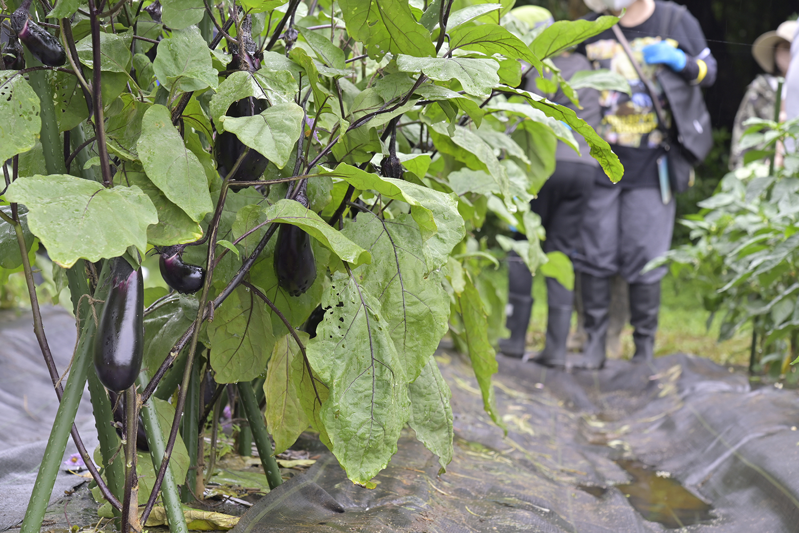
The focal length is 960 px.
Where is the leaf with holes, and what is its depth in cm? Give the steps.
Position in the image: (359, 379)
Edge pixels: (346, 273), (368, 481)
Apparent size = sqrt((368 - 346)^2 + (481 - 273)^2) = 209 px
Physical size: about 25.3 cm
Depth = focal length * physical size / apparent size = 960 * 25.3 / 209 = 116.2 cm
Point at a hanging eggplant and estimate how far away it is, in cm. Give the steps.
Position in the image: (120, 329)
Edge pixels: (115, 392), (126, 260)
Apparent size = sqrt((126 - 115)^2 + (392 - 260)^2) = 132 px
Physical size: about 15.0 cm
Depth = focal length * physical size / apparent size = 960 * 15.0 / 132 = 109.1 cm
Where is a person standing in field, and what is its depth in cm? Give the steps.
Position in the image: (554, 213)
Edge pixels: (541, 360), (551, 15)
Apparent size = sqrt((551 - 541)^2 + (360 - 15)^2) = 345 px
Physical size: about 112.7 cm
Depth = focal length * physical size / apparent size = 960 * 112.7 / 345 = 313.6 cm
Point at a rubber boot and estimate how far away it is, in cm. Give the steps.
Position in the image: (517, 306)
Edge pixels: (514, 356), (518, 255)
Apparent size = sqrt((518 - 514)^2 + (356 - 255)^2) = 101 px
Physical size: about 34.1 cm
Depth = focal length * physical size / apparent size = 960 * 34.1 / 101 = 324.1 cm
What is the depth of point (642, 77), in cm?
299.6
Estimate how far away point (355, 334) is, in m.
1.166
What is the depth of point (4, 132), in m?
1.086
